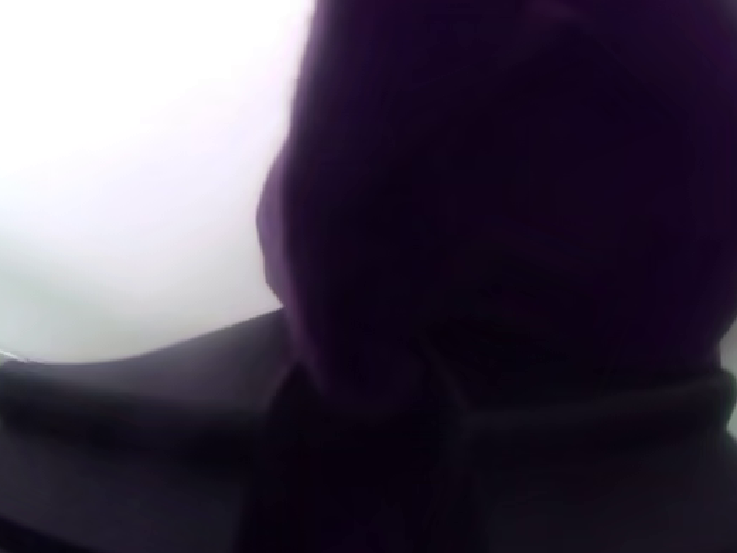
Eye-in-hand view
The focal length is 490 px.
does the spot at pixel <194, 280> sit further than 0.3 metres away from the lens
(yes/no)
yes
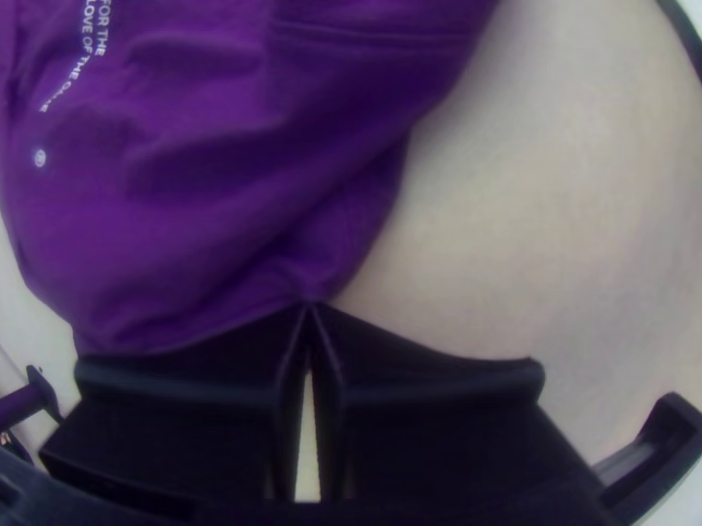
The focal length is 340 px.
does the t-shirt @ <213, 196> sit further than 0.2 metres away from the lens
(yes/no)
no
